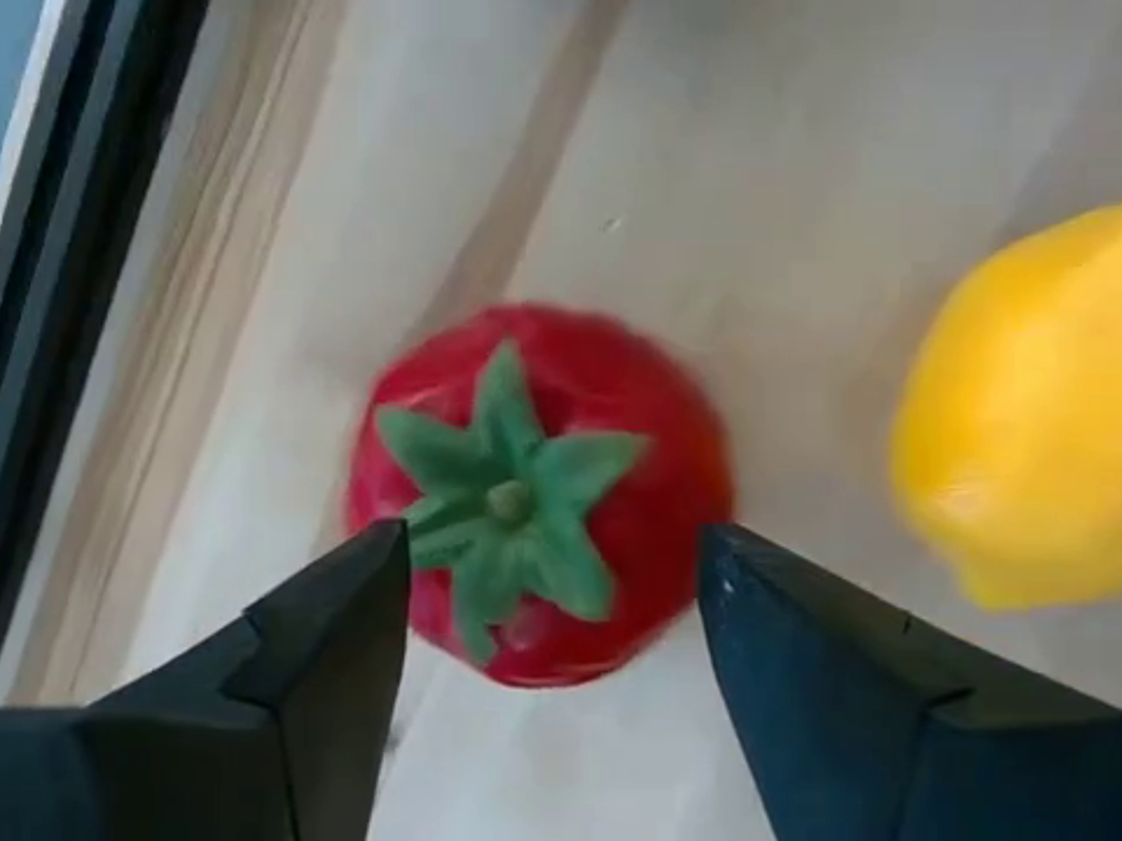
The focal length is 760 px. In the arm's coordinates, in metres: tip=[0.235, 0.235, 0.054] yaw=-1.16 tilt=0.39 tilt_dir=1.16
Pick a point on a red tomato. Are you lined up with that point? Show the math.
Red tomato: pixel (536, 496)
Where the gripper would land: (563, 558)
Gap right in the picture ≈ -0.004 m
Gap up in the picture ≈ 0.009 m
Picture right, in the arm's axes = (cos(yaw), sin(yaw)) = (cos(-1.16), sin(-1.16)) = (0.399, -0.917)
Picture up, in the arm's axes = (-sin(yaw), cos(yaw)) = (0.917, 0.399)
Move = gap right × picture right + gap up × picture up = -0.004 × (0.399, -0.917) + 0.009 × (0.917, 0.399) = (0.007, 0.007) m
Goal = tip + move = (0.235, 0.235) + (0.007, 0.007) = (0.242, 0.242) m
Distance to move = √(0.007² + 0.007²) = 0.010 m
Lined up (within 0.02 m)? 0.010 < 0.02, so yes
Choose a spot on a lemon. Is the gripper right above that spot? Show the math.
Lemon: pixel (1081, 400)
Where the gripper would land: (563, 558)
Gap right in the picture ≈ 0.072 m
Gap up in the picture ≈ 0.023 m
Picture right, in the arm's axes = (cos(yaw), sin(yaw)) = (cos(-1.16), sin(-1.16)) = (0.399, -0.917)
Picture up, in the arm's axes = (-sin(yaw), cos(yaw)) = (0.917, 0.399)
Move = gap right × picture right + gap up × picture up = 0.072 × (0.399, -0.917) + 0.023 × (0.917, 0.399) = (0.050, -0.057) m
Goal = tip + move = (0.235, 0.235) + (0.050, -0.057) = (0.285, 0.178) m
Distance to move = √(0.050² + (-0.057)²) = 0.076 m
Lined up (within 0.02 m)? 0.076 ≥ 0.02, so no
